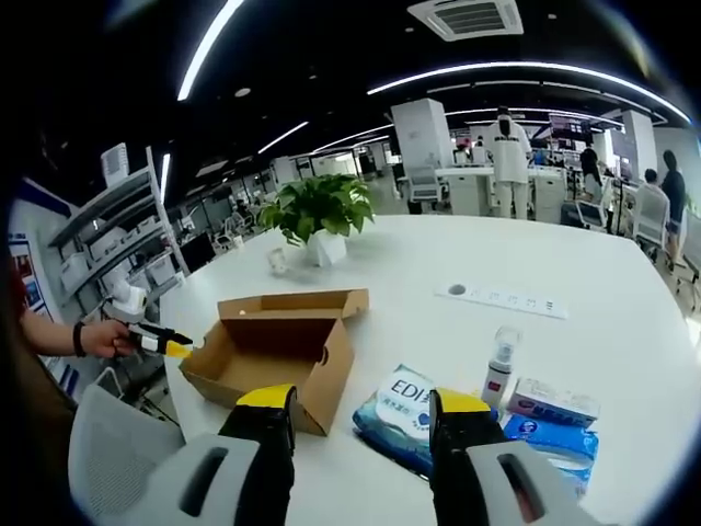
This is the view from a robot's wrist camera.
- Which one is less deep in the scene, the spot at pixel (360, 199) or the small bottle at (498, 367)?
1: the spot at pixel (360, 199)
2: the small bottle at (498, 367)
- 2: the small bottle at (498, 367)
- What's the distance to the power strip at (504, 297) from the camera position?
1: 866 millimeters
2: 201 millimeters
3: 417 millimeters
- 3: 417 millimeters
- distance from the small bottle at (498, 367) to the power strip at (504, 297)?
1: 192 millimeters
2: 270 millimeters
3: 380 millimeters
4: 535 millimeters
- 2: 270 millimeters
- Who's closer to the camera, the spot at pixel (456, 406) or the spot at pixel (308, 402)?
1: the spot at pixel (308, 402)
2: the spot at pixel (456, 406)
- 2: the spot at pixel (456, 406)
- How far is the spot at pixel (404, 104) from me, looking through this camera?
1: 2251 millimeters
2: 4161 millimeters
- 2: 4161 millimeters
